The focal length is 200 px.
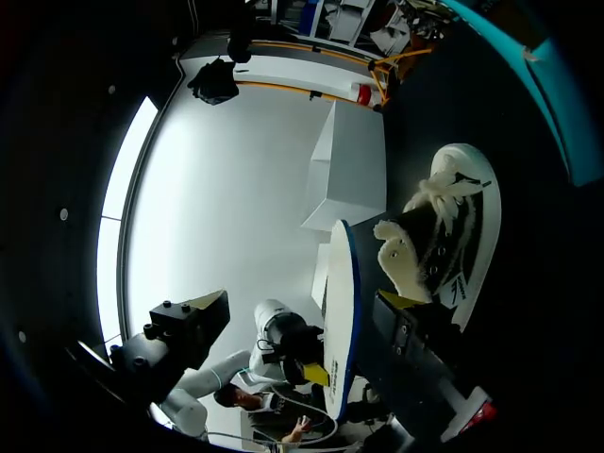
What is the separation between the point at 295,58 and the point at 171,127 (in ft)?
4.90

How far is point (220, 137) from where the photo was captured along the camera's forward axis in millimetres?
1635

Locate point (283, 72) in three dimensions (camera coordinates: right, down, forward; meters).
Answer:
(-0.214, -1.680, 1.708)

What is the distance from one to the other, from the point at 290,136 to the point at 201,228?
1147 mm

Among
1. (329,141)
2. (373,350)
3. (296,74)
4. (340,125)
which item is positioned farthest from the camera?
(296,74)

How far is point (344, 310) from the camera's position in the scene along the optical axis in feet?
0.53

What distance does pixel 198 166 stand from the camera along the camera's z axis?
1.59m

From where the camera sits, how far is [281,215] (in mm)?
1647

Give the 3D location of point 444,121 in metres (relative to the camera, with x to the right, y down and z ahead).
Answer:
(0.230, -0.168, 0.228)

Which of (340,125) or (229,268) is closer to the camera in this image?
(340,125)

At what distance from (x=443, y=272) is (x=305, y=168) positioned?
165.6 centimetres

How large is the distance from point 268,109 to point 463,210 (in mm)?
2003

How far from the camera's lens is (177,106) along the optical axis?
5.284ft

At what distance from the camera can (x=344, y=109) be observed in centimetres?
44.0

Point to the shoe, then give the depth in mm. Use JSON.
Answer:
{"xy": [453, 221], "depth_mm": 148}

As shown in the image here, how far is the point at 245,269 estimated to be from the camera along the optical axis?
1.57 m

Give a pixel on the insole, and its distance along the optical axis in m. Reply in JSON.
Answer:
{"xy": [337, 311], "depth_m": 0.183}

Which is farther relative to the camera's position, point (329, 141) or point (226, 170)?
point (226, 170)

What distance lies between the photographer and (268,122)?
67.01 inches
